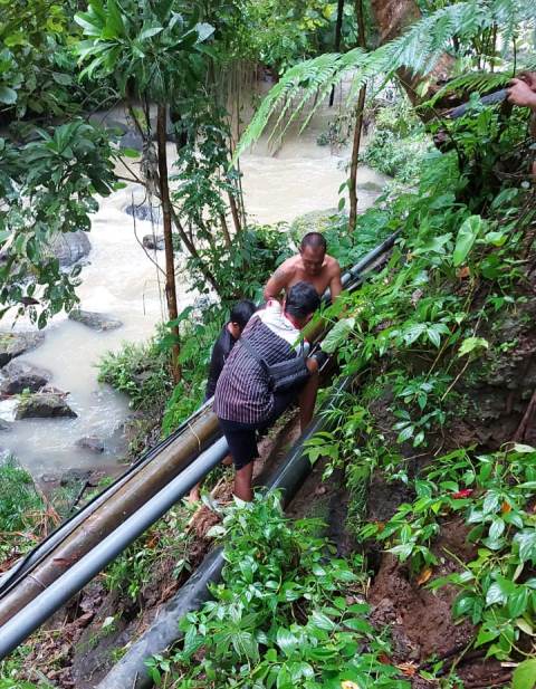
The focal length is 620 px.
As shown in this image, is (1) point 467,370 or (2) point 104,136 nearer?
(1) point 467,370

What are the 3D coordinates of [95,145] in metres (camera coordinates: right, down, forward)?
(-0.99, -1.14, 3.56)

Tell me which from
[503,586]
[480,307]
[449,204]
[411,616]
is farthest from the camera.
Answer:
[449,204]

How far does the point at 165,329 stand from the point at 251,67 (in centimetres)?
361

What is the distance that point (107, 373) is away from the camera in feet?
28.7

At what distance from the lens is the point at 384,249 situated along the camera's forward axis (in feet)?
13.2

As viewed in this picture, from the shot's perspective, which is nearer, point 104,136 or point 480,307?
point 480,307

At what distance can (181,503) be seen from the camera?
3.45 meters

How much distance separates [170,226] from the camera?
484 cm

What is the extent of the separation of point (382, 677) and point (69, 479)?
5583mm

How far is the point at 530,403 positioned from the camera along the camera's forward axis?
2.12 m

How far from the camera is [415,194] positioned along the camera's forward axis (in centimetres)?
387

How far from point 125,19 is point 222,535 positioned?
8.55ft

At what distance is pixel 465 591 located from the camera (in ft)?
5.82

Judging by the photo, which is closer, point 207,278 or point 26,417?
point 207,278

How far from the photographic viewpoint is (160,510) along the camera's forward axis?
2158 mm

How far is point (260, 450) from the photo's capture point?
3660 mm

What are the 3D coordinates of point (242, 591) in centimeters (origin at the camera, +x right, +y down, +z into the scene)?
(-7, 73, 183)

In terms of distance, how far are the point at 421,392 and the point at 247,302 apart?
4.96ft

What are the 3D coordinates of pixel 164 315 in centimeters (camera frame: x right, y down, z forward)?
(-167, -47, 1002)

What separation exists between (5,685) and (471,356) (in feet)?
6.96

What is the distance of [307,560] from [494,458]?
68cm

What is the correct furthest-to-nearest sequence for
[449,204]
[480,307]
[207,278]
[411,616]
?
1. [207,278]
2. [449,204]
3. [480,307]
4. [411,616]
